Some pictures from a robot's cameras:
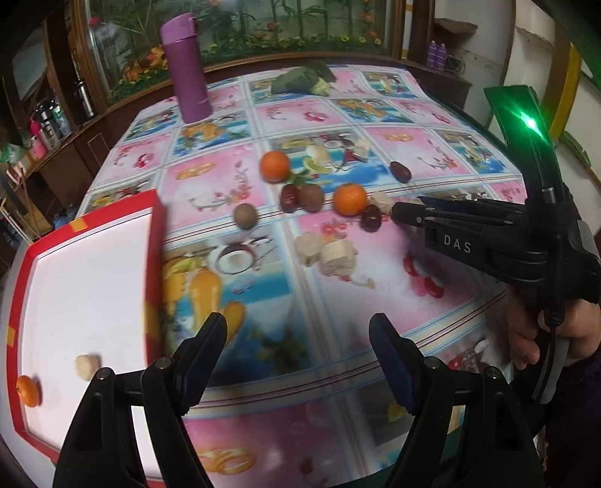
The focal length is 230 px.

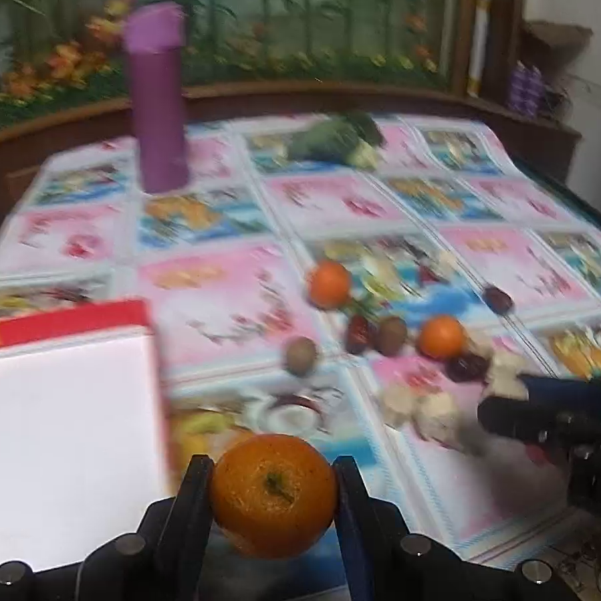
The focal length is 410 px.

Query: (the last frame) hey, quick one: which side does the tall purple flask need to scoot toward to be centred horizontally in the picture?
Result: right
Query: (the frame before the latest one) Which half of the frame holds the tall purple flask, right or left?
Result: left
